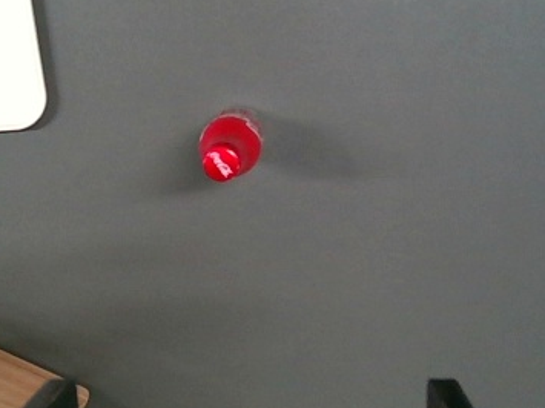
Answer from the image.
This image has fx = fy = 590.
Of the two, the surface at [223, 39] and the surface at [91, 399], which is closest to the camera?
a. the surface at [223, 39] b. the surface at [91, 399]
a
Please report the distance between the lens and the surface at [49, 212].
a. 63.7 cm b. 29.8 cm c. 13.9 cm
a
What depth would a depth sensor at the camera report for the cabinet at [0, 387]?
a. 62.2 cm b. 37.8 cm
a
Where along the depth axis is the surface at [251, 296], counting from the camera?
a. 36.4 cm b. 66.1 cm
b
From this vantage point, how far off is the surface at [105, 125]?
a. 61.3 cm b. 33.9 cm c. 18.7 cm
a
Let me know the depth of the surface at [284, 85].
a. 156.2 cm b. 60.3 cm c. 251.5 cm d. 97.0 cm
b
